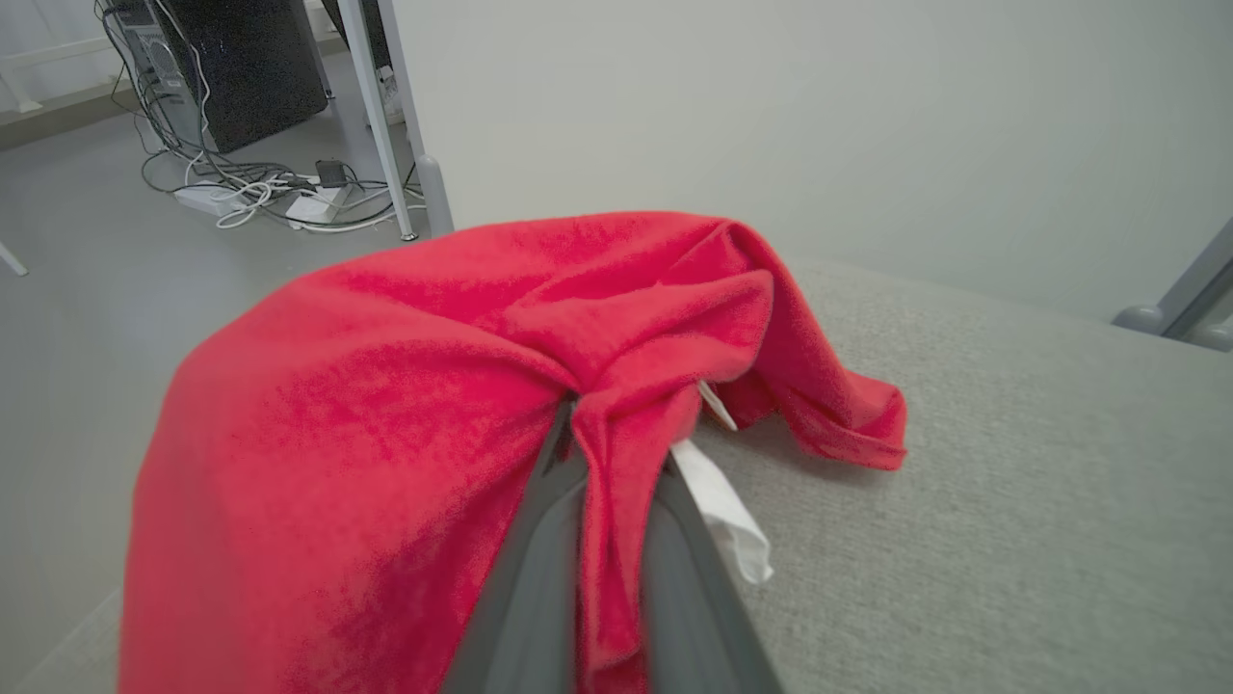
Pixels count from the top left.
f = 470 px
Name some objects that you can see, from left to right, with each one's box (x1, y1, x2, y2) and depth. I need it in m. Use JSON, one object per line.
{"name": "black computer tower", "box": [108, 0, 328, 153], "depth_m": 1.432}
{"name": "white power strip", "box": [173, 186, 245, 217], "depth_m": 1.186}
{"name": "white power strip", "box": [285, 183, 352, 229], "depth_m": 1.150}
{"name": "black power adapter", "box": [315, 160, 349, 188], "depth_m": 1.191}

